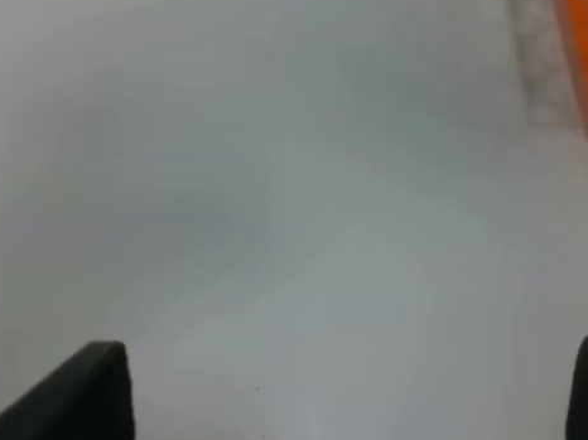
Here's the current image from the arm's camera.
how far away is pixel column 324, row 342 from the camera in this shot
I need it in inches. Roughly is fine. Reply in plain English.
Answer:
Pixel column 324, row 342 has a depth from the camera of 15 inches.
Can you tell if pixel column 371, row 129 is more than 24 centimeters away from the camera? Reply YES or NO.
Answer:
YES
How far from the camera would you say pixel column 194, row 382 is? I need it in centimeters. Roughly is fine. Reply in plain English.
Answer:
In this image, the depth of pixel column 194, row 382 is roughly 37 centimeters.
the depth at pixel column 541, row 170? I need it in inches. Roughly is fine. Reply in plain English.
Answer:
From the lens, pixel column 541, row 170 is about 17 inches away.
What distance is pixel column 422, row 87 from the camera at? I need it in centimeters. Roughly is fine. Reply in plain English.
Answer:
Pixel column 422, row 87 is at a depth of 48 centimeters.
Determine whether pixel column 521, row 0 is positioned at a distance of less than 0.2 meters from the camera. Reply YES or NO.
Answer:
NO
